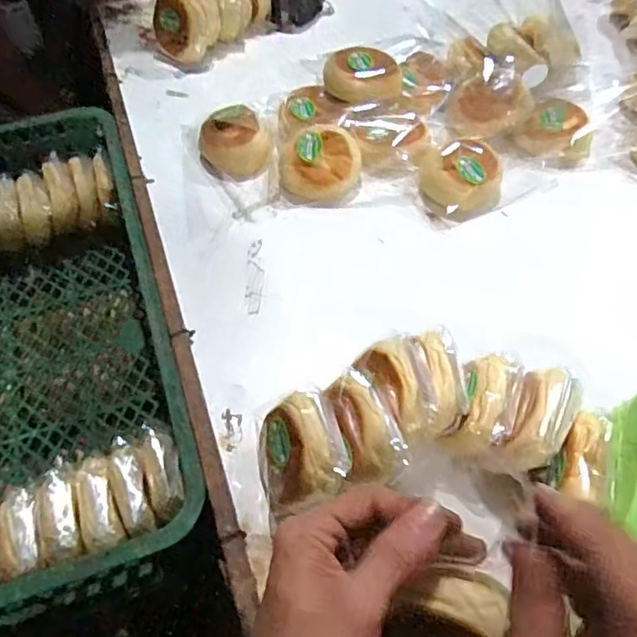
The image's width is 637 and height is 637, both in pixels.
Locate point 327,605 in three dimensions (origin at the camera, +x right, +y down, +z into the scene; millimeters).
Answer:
(4, 118, 234)

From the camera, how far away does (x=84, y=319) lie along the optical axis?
0.765m

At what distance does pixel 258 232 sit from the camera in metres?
0.659

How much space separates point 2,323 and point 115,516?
0.378 m

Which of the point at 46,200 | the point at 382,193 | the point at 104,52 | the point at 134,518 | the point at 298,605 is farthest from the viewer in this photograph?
the point at 104,52

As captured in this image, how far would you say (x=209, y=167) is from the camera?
0.710 metres

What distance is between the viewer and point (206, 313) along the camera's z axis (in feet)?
1.943

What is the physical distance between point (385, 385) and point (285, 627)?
0.803 ft

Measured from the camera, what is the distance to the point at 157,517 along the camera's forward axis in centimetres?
52.5

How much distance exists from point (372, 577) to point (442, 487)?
0.267 meters

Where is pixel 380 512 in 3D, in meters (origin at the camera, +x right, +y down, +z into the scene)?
(0.029, 0.091, 0.267)

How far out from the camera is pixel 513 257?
638 millimetres

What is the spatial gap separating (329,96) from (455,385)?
0.455 m

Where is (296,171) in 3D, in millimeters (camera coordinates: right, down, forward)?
(-25, -171, 659)

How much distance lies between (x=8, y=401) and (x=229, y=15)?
2.064 ft

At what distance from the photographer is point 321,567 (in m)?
0.249

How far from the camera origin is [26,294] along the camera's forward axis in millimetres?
777

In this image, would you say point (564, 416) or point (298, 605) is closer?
point (298, 605)

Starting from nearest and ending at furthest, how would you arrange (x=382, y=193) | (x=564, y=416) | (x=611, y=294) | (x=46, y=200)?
(x=564, y=416)
(x=611, y=294)
(x=382, y=193)
(x=46, y=200)

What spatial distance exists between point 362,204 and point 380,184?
3.3 centimetres

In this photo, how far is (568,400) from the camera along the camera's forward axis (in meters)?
0.438

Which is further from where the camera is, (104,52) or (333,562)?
(104,52)

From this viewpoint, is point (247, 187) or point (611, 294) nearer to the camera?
point (611, 294)
